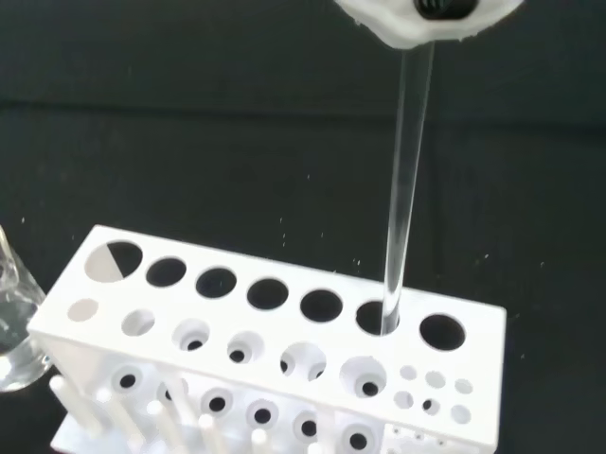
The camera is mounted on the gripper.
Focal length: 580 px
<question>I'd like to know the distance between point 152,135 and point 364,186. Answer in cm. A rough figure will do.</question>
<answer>About 20 cm.</answer>
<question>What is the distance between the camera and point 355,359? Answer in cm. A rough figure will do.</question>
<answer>About 28 cm.</answer>
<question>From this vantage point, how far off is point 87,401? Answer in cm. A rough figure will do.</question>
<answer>About 34 cm.</answer>
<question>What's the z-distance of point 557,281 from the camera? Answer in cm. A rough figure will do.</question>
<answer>About 41 cm.</answer>
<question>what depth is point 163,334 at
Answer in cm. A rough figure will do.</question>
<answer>About 28 cm.</answer>
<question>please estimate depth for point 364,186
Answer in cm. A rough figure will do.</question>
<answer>About 47 cm.</answer>
